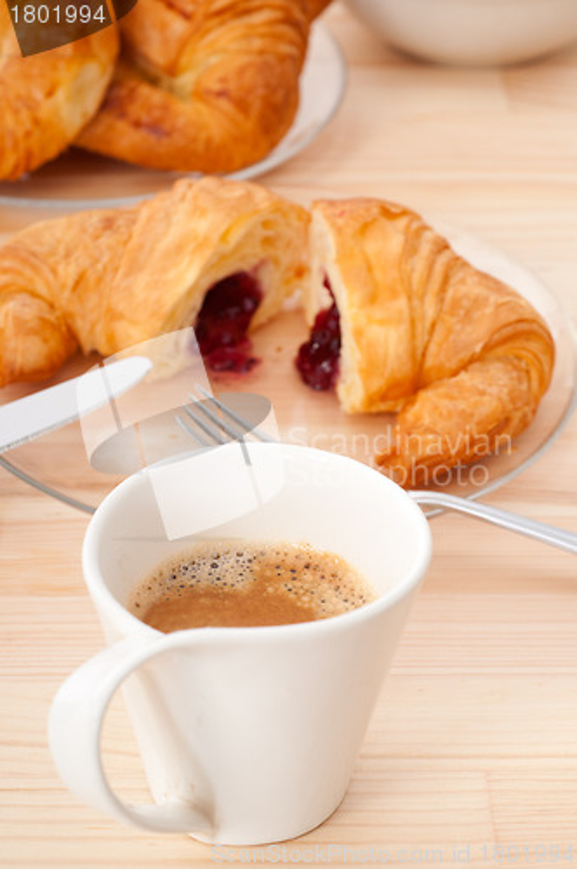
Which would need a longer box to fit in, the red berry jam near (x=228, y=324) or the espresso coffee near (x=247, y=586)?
the espresso coffee
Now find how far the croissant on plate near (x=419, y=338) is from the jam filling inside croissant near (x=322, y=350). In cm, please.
around 3.6cm
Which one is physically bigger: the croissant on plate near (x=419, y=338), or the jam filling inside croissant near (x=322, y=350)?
the croissant on plate
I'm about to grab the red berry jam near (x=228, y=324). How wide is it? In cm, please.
around 1.8cm
